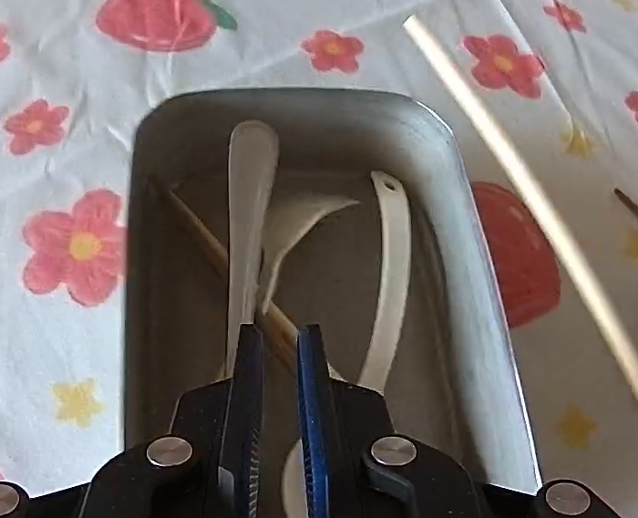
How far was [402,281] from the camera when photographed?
21.8 cm

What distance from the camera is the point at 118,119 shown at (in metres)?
0.256

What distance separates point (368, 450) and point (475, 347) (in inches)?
4.91

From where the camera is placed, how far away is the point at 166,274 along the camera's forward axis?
22.1cm

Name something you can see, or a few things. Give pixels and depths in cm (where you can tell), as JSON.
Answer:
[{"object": "metal tray", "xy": [474, 240], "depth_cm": 19.4}, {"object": "white ladle", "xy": [392, 274], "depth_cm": 21.9}, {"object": "metal fork", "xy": [249, 221]}, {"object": "pale chopstick", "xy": [518, 183]}]

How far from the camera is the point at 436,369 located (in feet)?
0.726

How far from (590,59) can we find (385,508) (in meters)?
0.361

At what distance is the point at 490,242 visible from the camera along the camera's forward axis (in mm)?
256

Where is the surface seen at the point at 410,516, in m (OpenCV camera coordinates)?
(0.013, 0.036, 0.072)

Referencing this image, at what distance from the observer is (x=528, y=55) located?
0.328 meters

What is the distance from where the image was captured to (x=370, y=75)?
294 millimetres

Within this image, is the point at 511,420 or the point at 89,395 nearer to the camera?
the point at 511,420

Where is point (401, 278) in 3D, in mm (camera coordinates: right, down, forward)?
(32, 8, 219)

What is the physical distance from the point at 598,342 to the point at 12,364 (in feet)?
0.837

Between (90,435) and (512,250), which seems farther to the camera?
(512,250)

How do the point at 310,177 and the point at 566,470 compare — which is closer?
the point at 566,470

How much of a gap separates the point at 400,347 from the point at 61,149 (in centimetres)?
17.9

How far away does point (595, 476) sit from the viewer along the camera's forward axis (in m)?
0.209
